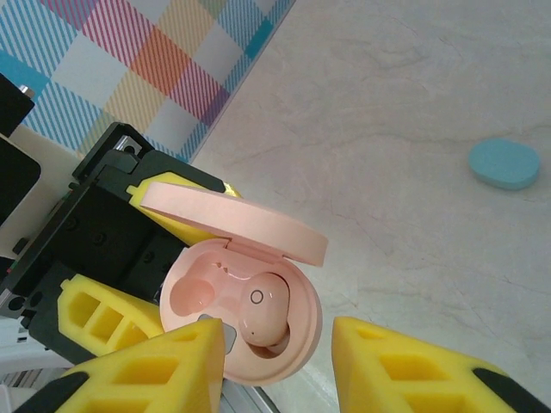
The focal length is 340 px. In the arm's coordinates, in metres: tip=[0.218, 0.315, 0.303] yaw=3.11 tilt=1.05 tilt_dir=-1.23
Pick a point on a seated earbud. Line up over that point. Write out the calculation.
Seated earbud: at (263, 315)
Spot straight below the gripper: (289, 337)
Error right in the image ≈ -0.006 m
Error up in the image ≈ 0.006 m
Image right, in the arm's axes = (cos(yaw), sin(yaw)) = (cos(3.11), sin(3.11)) = (-1.000, 0.032)
Image up, in the arm's axes = (-sin(yaw), cos(yaw)) = (-0.032, -1.000)
Move = error right × image right + error up × image up = -0.006 × (-1.000, 0.032) + 0.006 × (-0.032, -1.000) = (0.006, -0.006) m
Target = tip + move = (0.218, 0.315) + (0.006, -0.006) = (0.224, 0.309) m
Length of the move = √(0.006² + (-0.006)²) = 0.008 m
Lined up already (within 0.02 m)? 0.008 < 0.02, so yes
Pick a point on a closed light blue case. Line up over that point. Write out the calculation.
Closed light blue case: at (504, 163)
Spot straight below the gripper: (289, 337)
Error right in the image ≈ 0.092 m
Error up in the image ≈ 0.170 m
Image right, in the arm's axes = (cos(yaw), sin(yaw)) = (cos(3.11), sin(3.11)) = (-1.000, 0.032)
Image up, in the arm's axes = (-sin(yaw), cos(yaw)) = (-0.032, -1.000)
Move = error right × image right + error up × image up = 0.092 × (-1.000, 0.032) + 0.170 × (-0.032, -1.000) = (-0.097, -0.167) m
Target = tip + move = (0.218, 0.315) + (-0.097, -0.167) = (0.121, 0.148) m
Length of the move = √((-0.097)² + (-0.167)²) = 0.193 m
Lined up already (within 0.02 m)? 0.193 ≥ 0.02, so no
